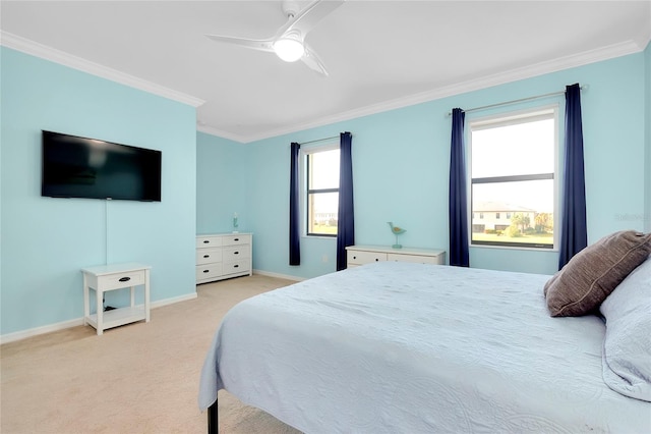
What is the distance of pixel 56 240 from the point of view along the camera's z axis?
2816 mm

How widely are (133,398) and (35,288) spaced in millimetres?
1835

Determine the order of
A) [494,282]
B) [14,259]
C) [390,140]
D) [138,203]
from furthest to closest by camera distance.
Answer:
[390,140] → [138,203] → [14,259] → [494,282]

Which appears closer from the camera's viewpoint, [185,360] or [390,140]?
[185,360]

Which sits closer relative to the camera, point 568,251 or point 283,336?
point 283,336

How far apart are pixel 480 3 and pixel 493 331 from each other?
2.31 metres

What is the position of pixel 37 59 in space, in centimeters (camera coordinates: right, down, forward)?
(-268, -146, 270)

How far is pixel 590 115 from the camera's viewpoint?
9.14 ft

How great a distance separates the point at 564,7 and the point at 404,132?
6.33ft

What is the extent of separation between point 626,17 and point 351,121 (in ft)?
9.52

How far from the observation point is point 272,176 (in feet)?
17.6

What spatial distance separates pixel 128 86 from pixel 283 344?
11.6 ft

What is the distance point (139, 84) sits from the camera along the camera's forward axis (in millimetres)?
3340

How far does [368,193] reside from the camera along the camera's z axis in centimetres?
423

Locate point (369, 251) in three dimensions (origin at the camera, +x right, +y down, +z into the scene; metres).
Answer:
(0.58, 0.44, 3.77)

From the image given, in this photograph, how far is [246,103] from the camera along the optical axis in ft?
13.1

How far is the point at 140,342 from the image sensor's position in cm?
256

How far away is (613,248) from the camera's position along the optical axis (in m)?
1.21

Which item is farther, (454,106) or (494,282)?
(454,106)

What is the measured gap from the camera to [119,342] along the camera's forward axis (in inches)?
101

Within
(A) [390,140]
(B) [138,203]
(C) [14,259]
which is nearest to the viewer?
(C) [14,259]

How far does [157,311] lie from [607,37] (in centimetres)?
524

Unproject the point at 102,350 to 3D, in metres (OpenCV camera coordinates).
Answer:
(-1.85, 1.11, 2.40)
